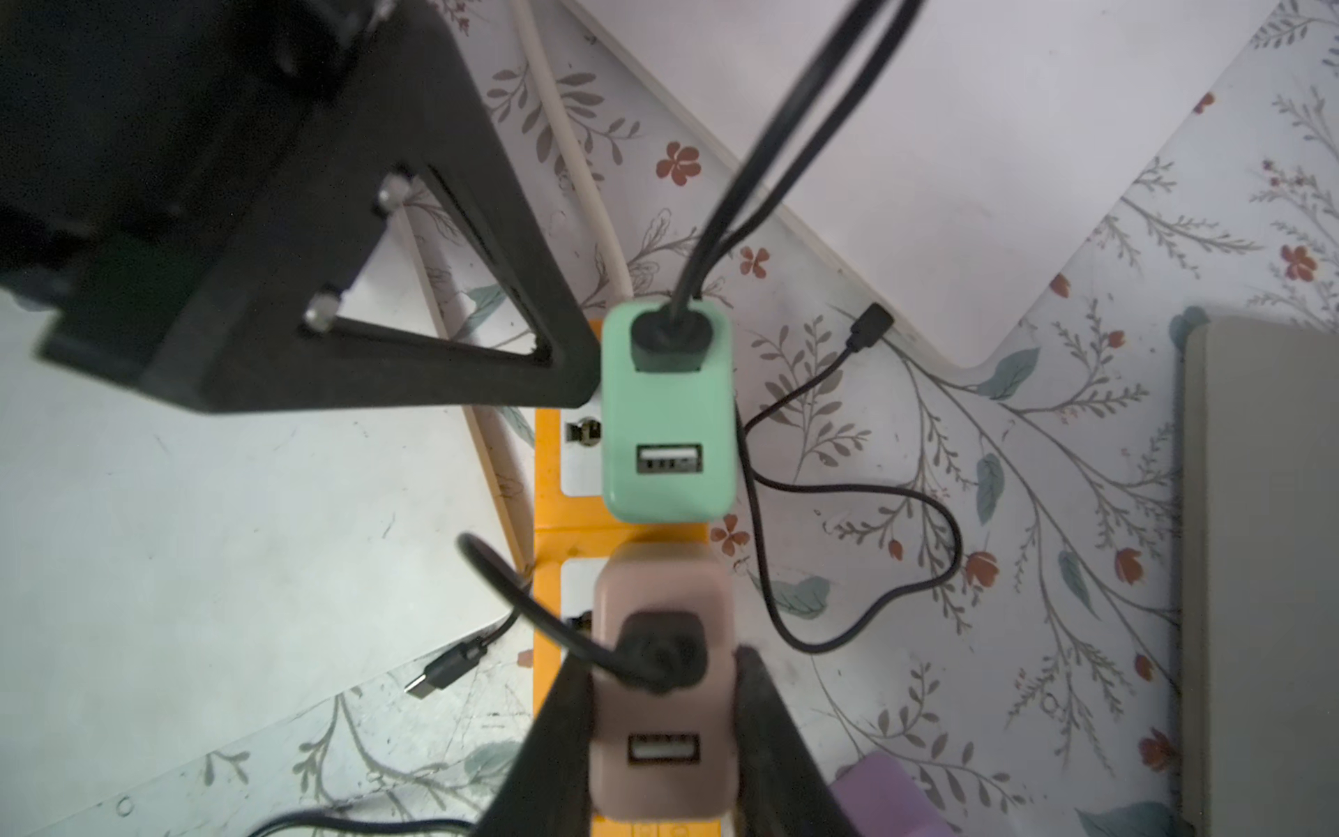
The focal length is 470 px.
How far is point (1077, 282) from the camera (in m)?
0.178
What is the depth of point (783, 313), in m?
0.173
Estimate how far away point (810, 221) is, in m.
0.164
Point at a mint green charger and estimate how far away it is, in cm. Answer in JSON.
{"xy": [667, 440], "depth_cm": 8.7}
